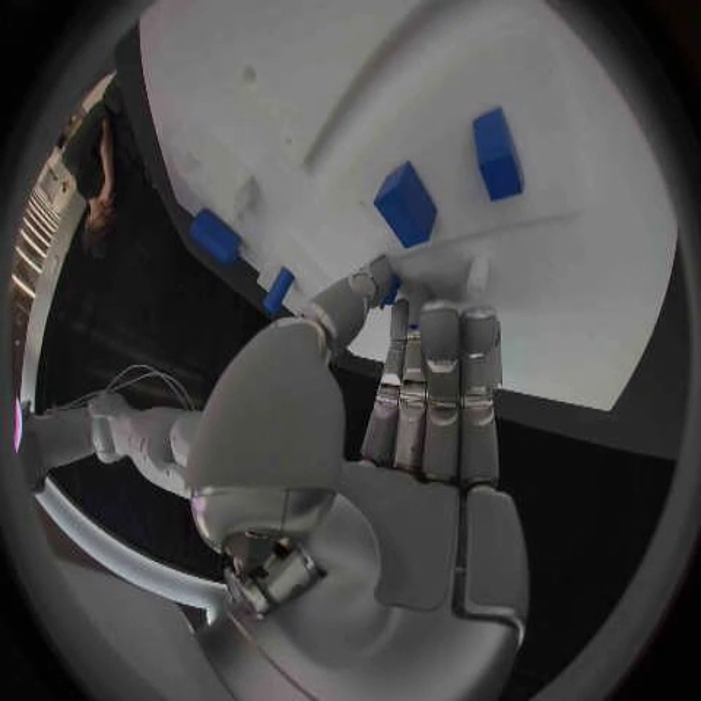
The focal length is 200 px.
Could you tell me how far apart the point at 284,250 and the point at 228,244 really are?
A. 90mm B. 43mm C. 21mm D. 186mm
A. 90mm
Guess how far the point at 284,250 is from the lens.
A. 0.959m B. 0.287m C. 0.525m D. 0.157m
D. 0.157m
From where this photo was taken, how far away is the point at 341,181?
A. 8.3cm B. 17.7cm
A. 8.3cm
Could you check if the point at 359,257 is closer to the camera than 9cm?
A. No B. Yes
A. No
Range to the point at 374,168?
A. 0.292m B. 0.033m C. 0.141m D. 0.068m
D. 0.068m
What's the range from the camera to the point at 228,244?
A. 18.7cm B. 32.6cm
A. 18.7cm
